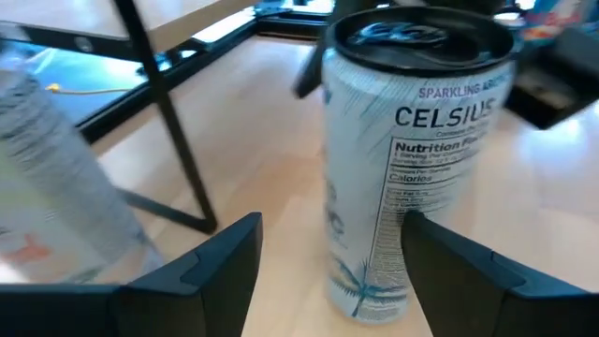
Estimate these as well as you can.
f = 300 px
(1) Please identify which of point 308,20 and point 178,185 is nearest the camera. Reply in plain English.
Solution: Between point 308,20 and point 178,185, the one more in the foreground is point 178,185.
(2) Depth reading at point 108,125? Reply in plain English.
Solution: The scene depth at point 108,125 is 33.8 centimetres.
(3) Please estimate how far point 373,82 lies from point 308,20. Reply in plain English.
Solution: The direct distance between point 373,82 and point 308,20 works out to 54.7 centimetres.
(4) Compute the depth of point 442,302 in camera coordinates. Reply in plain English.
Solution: The estimated depth of point 442,302 from the camera is 8.0 centimetres.
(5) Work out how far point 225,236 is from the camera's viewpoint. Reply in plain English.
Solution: In this image, the depth of point 225,236 is roughly 8.2 centimetres.
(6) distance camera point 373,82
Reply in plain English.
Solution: The depth of point 373,82 is 8.4 centimetres.
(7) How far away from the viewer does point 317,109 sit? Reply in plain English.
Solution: The camera is separated from point 317,109 by 35.3 centimetres.
